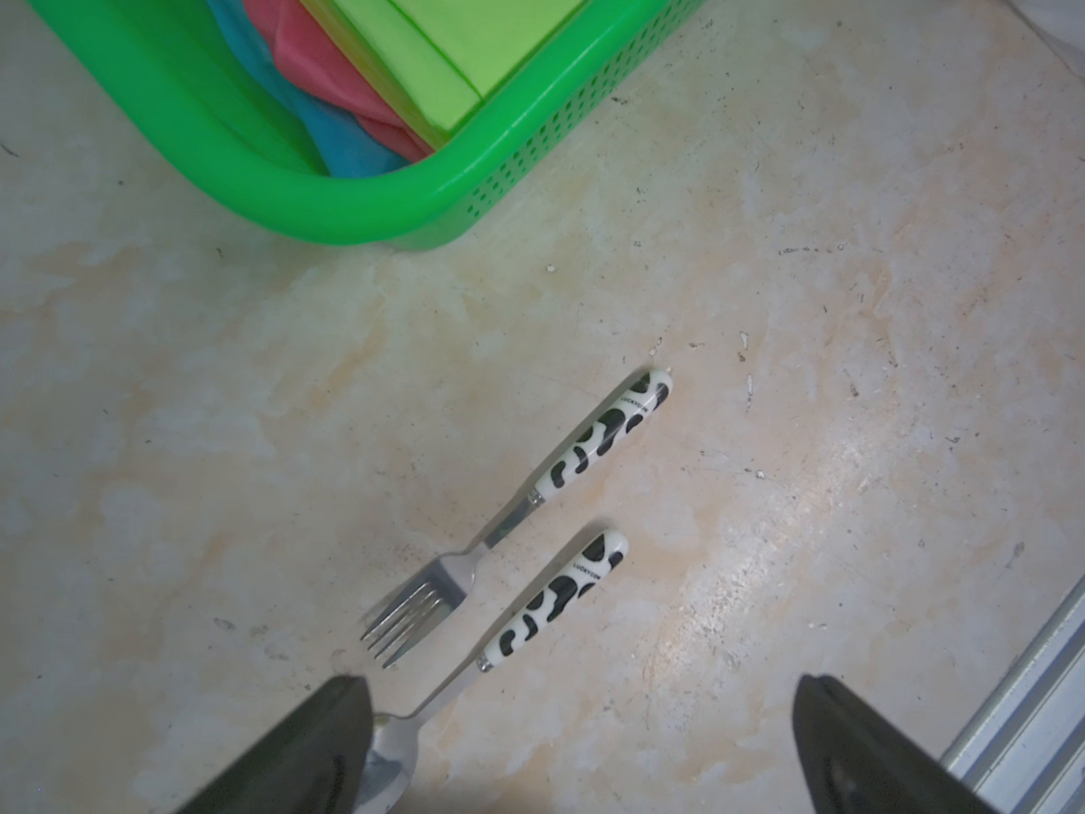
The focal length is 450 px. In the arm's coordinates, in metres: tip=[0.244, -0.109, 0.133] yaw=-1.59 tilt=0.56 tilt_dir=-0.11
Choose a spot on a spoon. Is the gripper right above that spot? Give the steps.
Spoon: at (550, 603)
Going straight down, the gripper lands at: (550, 562)
Offset right in the picture ≈ -0.001 m
Offset up in the picture ≈ -0.014 m
Picture right, in the arm's axes = (cos(yaw), sin(yaw)) = (cos(-1.59), sin(-1.59)) = (-0.019, -1.000)
Picture up, in the arm's axes = (-sin(yaw), cos(yaw)) = (1.000, -0.019)
Move = offset right × picture right + offset up × picture up = -0.001 × (-0.019, -1.000) + (-0.014) × (1.000, -0.019) = (-0.014, 0.001) m
New position = tip + move = (0.244, -0.109) + (-0.014, 0.001) = (0.230, -0.108) m
Length of the move = √((-0.014)² + 0.001²) = 0.014 m
Lined up (within 0.02 m)? 0.014 < 0.02, so yes
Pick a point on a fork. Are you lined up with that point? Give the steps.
Fork: at (564, 466)
Going straight down, the gripper lands at: (550, 562)
Offset right in the picture ≈ 0.006 m
Offset up in the picture ≈ 0.042 m
Picture right, in the arm's axes = (cos(yaw), sin(yaw)) = (cos(-1.59), sin(-1.59)) = (-0.019, -1.000)
Picture up, in the arm's axes = (-sin(yaw), cos(yaw)) = (1.000, -0.019)
Move = offset right × picture right + offset up × picture up = 0.006 × (-0.019, -1.000) + 0.042 × (1.000, -0.019) = (0.042, -0.007) m
New position = tip + move = (0.244, -0.109) + (0.042, -0.007) = (0.286, -0.116) m
Length of the move = √(0.042² + (-0.007)²) = 0.043 m
Lined up (within 0.02 m)? 0.043 ≥ 0.02, so no
